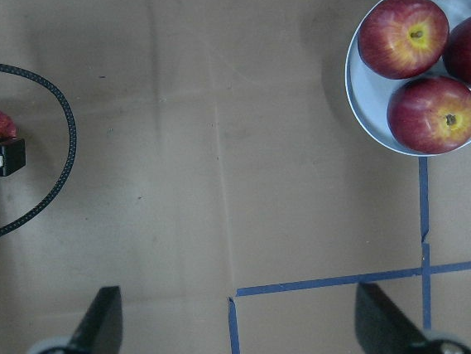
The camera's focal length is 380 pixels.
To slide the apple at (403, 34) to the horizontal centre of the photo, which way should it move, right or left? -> left
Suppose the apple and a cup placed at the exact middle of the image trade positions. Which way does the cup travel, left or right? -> right
